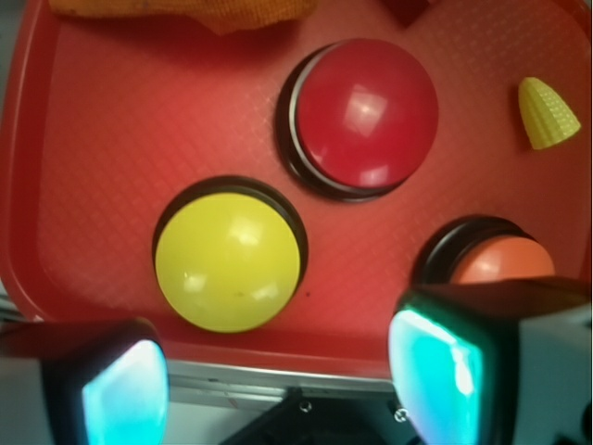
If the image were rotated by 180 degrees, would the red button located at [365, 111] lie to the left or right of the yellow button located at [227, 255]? Left
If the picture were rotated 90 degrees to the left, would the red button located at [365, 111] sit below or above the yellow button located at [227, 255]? Above
